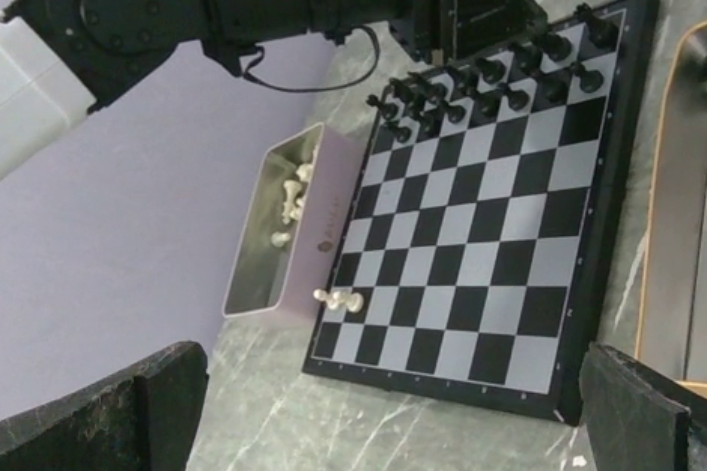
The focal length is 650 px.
How far off are the gripper fingertips from the board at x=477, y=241?
About 313 mm straight-line.
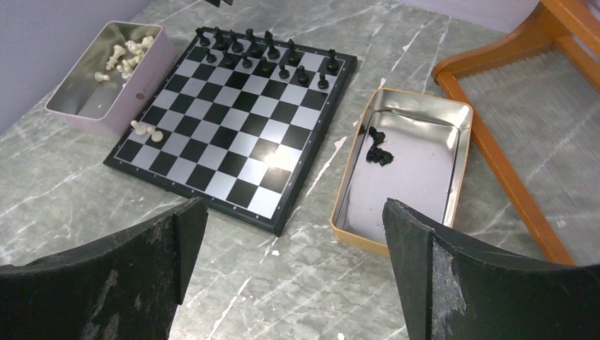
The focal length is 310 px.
How far off are the gripper fingertips from the board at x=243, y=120?
About 305 mm straight-line.
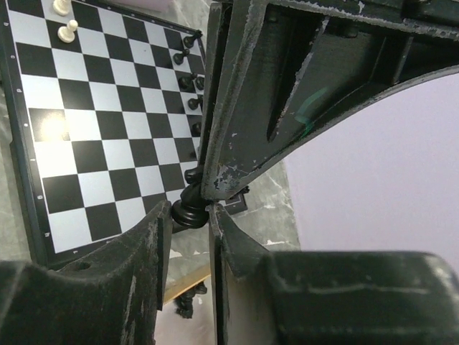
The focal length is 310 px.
How far off are the gripper fingertips from the board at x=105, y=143?
About 195 mm straight-line.
